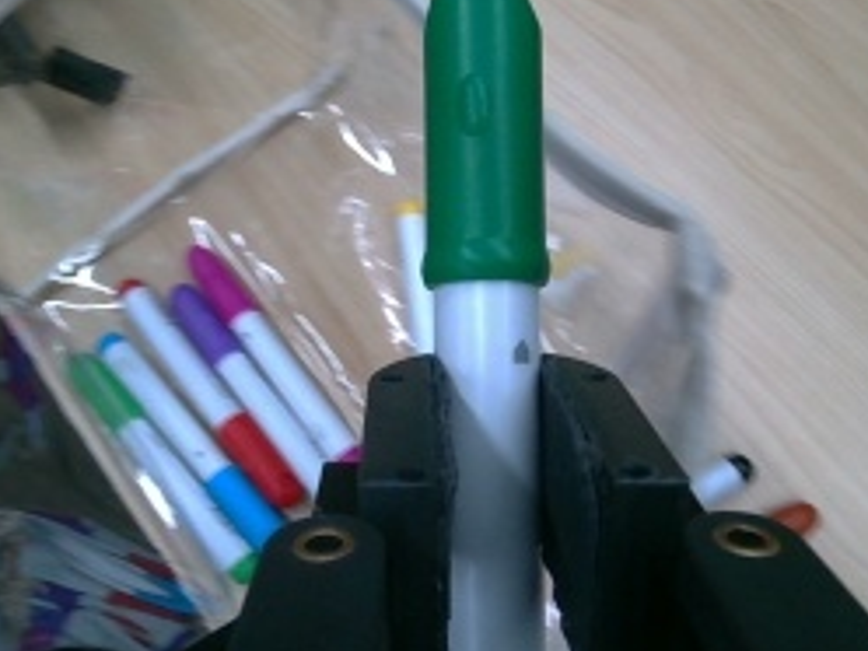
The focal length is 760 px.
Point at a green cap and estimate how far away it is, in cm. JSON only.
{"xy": [481, 36], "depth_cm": 10.6}
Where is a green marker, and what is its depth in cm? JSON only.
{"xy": [190, 512], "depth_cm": 32.6}
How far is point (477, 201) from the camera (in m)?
0.10
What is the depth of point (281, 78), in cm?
40.7
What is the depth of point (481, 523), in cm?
10.0
